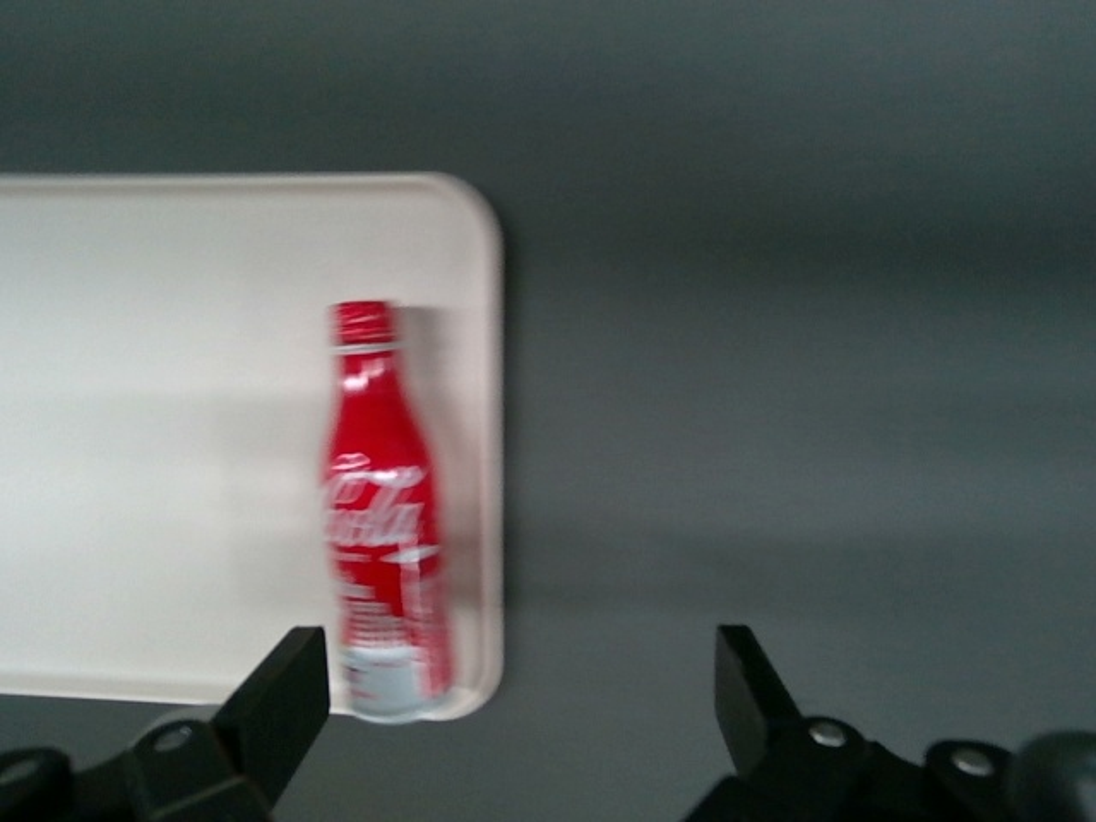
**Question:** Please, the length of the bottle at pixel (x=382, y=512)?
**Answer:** That's around 0.18 m.

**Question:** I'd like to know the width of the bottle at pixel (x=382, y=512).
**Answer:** About 0.05 m, judging by the image.

